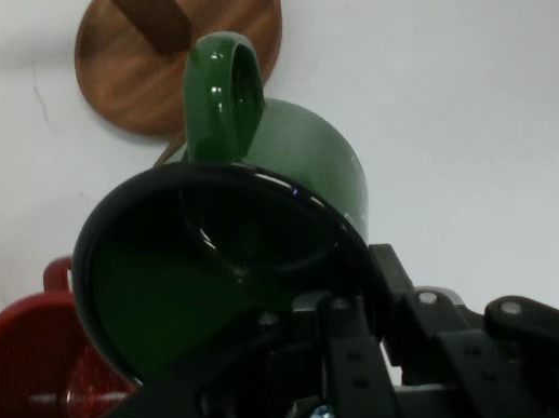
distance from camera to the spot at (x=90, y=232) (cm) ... 17
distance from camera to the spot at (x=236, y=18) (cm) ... 42
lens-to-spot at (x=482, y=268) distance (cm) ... 36
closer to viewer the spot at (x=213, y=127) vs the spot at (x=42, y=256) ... spot at (x=213, y=127)
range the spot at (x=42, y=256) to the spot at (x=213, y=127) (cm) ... 31
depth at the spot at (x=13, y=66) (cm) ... 49
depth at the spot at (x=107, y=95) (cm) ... 44
